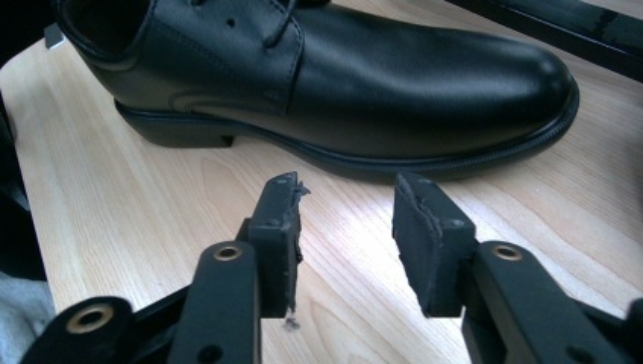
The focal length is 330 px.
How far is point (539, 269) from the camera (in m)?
0.06
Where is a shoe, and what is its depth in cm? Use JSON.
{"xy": [381, 94], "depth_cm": 15.0}
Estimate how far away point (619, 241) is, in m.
0.15
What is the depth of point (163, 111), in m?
0.20
